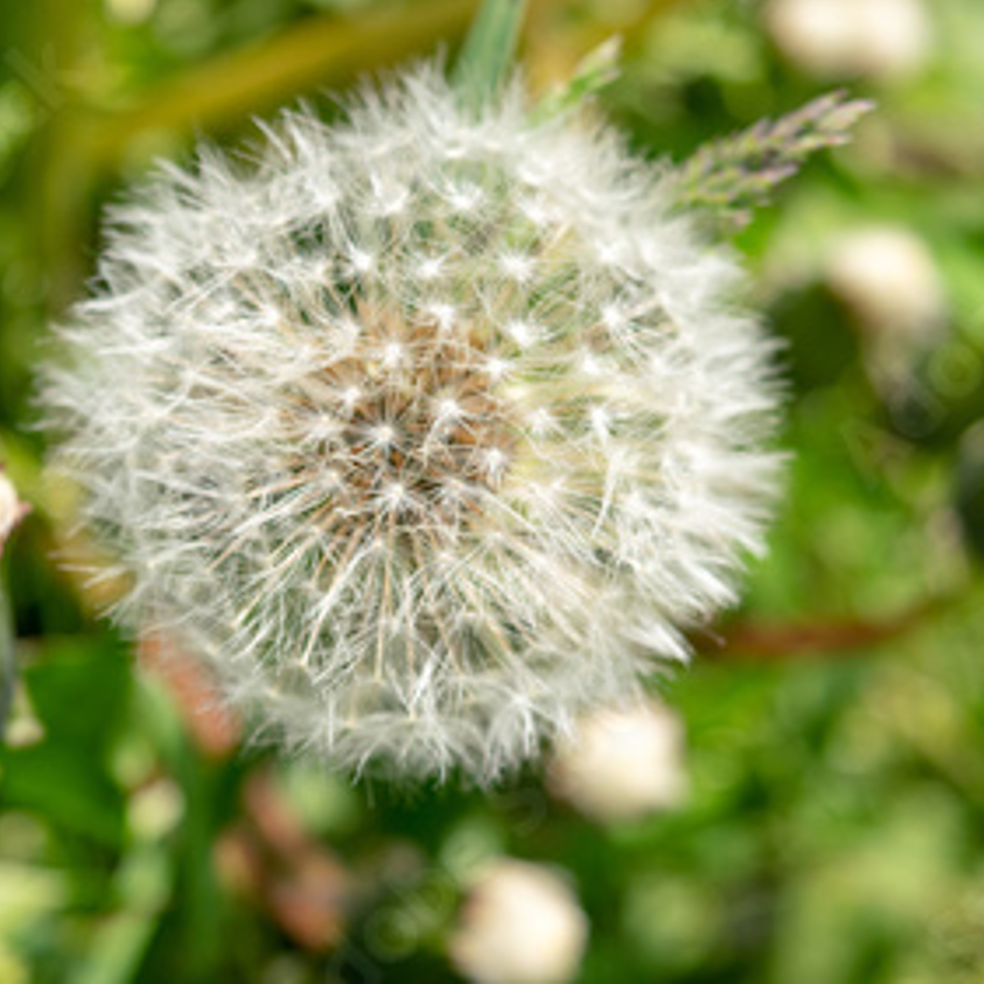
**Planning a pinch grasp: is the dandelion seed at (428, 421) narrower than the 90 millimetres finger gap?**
Yep

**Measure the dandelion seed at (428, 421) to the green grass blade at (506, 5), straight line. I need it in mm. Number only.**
28

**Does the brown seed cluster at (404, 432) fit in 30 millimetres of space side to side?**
Yep

